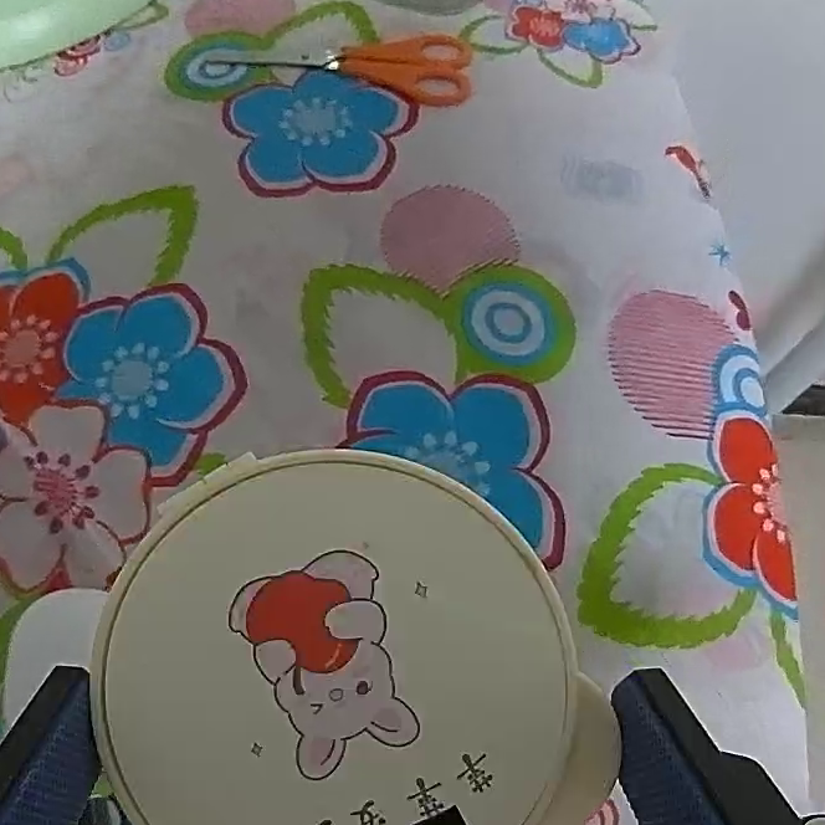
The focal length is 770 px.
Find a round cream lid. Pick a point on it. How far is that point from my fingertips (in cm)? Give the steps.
Where the fingertips would meet: at (365, 689), depth: about 12.9 cm
Round cream lid: at (334, 650), depth: about 11.1 cm
Ahead = object depth - fingertip depth = 11.1 - 12.9 = -1.8 cm
Right of the fingertips: about -0.5 cm
Down from the fingertips: about -1.1 cm
Distance = sqrt(ahead^2 + right^2 + down^2) = sqrt((-1.8)^2 + (-0.5)^2 + (-1.1)^2) = 2.2 cm
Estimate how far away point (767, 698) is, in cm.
22.3
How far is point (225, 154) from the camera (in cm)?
30.5
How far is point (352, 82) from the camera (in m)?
0.325
